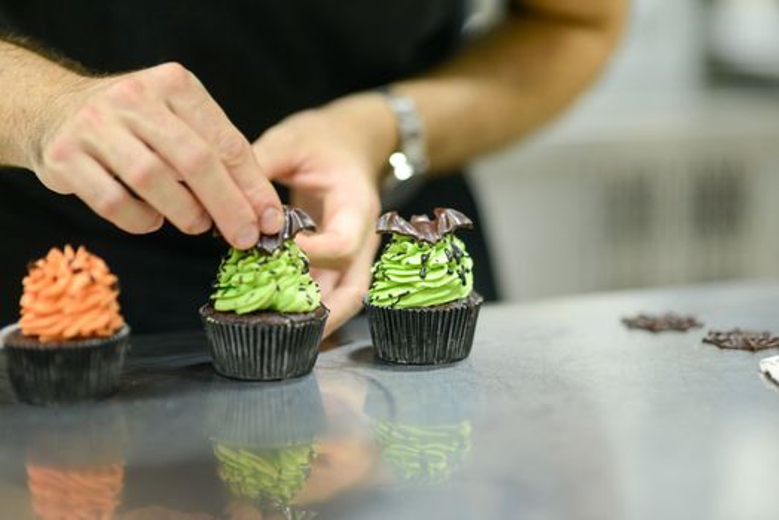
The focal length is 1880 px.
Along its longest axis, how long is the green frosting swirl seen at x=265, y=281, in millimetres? Around 54 mm
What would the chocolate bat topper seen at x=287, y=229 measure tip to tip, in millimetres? Around 53 mm
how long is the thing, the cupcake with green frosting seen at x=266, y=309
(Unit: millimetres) Around 93 mm
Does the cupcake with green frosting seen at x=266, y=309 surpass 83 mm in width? Nope
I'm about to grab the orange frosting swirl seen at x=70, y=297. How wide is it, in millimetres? Around 50 mm
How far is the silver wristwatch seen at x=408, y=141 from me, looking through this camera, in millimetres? Around 1274 mm
